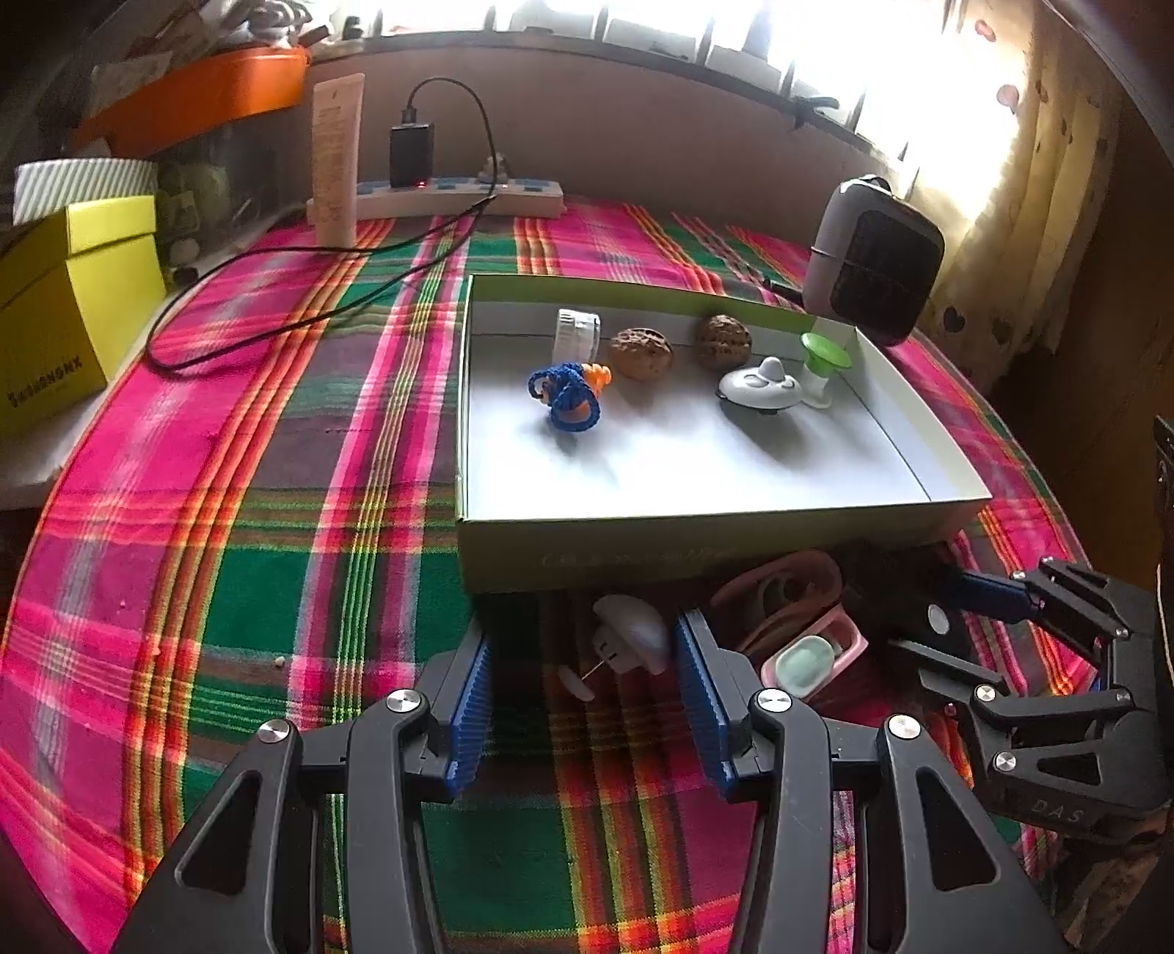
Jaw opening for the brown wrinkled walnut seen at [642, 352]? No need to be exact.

About 1 inch.

